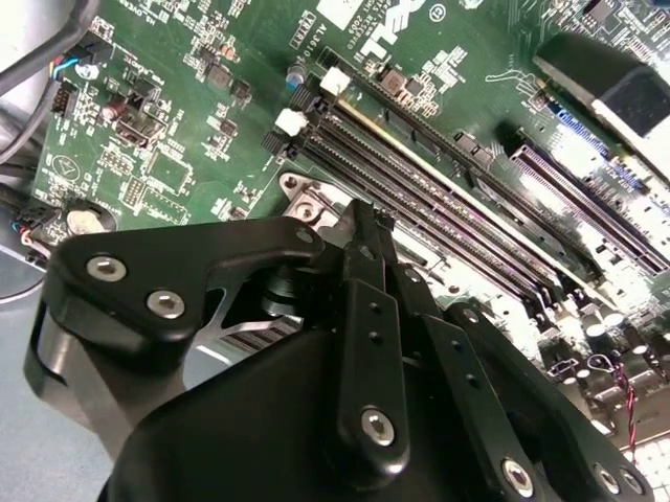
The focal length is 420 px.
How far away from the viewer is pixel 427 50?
141mm

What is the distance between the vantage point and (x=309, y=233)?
0.118m

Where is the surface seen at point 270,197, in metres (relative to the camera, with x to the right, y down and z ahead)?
(-0.028, -0.023, 0.182)

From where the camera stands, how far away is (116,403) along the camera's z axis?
0.064 metres

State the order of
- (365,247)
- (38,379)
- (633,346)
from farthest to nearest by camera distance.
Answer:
(633,346)
(365,247)
(38,379)

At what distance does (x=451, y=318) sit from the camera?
11.8 centimetres

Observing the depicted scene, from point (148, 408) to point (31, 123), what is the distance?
0.381ft

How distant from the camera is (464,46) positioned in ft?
0.455

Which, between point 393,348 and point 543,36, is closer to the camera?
point 393,348

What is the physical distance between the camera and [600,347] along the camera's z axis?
0.677 feet

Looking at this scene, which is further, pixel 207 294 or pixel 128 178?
pixel 128 178

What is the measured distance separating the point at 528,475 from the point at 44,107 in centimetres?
16.6

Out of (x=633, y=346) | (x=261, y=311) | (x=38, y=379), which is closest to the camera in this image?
(x=38, y=379)

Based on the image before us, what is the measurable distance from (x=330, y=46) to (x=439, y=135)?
0.168 feet

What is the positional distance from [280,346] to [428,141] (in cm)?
9.7

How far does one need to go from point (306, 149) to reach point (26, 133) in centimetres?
9.3

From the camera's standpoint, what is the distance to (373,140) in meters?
0.156

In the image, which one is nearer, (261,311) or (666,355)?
(261,311)

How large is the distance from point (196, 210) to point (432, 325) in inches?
5.23

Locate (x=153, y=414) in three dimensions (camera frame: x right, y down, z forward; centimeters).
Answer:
(-2.6, 2.4, 5.9)

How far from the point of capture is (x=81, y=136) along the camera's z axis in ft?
0.573

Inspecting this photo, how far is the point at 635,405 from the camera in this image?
0.213 m

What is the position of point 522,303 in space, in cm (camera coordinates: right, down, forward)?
(9.0, 2.6, 19.6)
